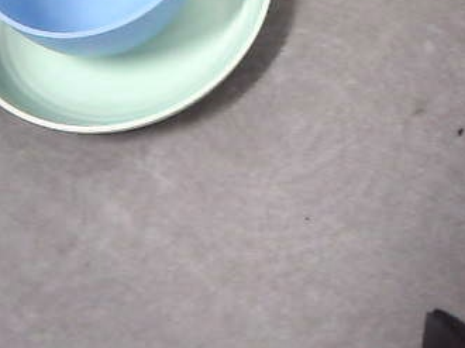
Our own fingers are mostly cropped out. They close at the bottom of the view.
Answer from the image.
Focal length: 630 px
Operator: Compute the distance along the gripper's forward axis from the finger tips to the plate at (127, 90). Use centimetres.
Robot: 27.4
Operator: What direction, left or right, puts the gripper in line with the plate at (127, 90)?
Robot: left
